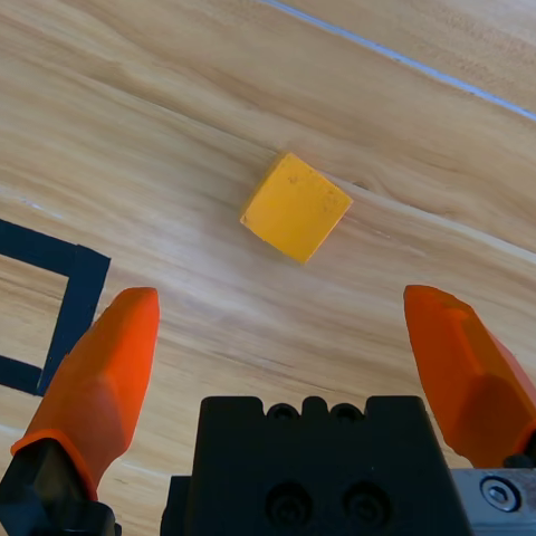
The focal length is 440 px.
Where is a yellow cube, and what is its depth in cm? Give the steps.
Pixel: (296, 207)
Edges: (271, 244), (320, 172)
Size in the image = √((320 − 271)² + (244 − 172)²) = 87 px
True size ≈ 4.0 cm
Distance = focal length × true size ÷ size in the image = 440 × 4.0 ÷ 87 = 20.2 cm
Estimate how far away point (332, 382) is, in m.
0.272
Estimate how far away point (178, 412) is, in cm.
27.6
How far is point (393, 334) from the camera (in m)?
0.265
